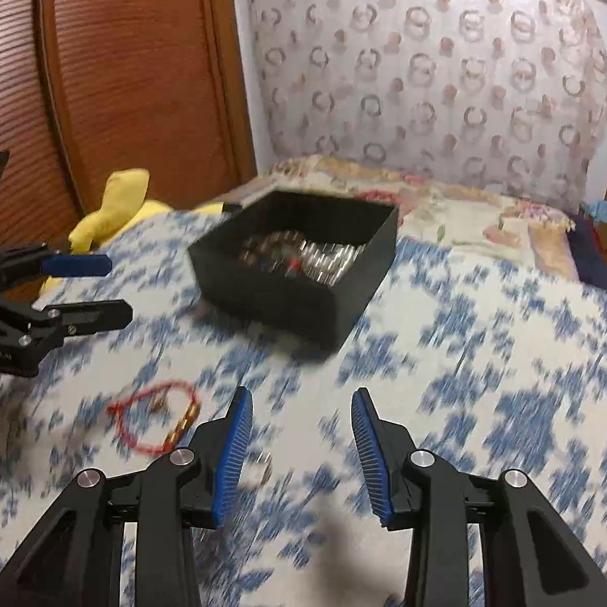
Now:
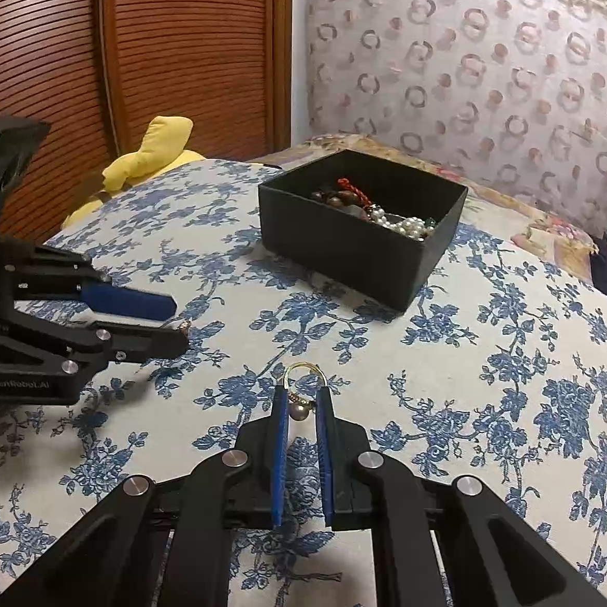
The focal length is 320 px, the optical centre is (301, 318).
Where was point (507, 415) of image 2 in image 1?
[450, 443]
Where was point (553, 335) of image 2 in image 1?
[509, 343]
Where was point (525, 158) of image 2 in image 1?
[489, 147]
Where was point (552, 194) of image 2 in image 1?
[521, 178]
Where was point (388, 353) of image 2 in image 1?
[320, 396]
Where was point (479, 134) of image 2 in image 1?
[440, 132]
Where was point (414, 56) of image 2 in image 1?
[363, 66]
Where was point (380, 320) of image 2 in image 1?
[314, 362]
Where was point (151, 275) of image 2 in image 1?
[109, 344]
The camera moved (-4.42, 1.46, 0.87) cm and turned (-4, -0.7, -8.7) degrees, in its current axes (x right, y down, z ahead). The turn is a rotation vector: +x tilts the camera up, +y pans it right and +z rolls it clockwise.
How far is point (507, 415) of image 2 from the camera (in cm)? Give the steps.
In image 1: (450, 443)
Lens distortion: too large to triangulate
Depth ≈ 15.3 cm
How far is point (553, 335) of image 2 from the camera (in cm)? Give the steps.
In image 1: (509, 343)
Lens distortion: too large to triangulate
Depth ≈ 19.2 cm
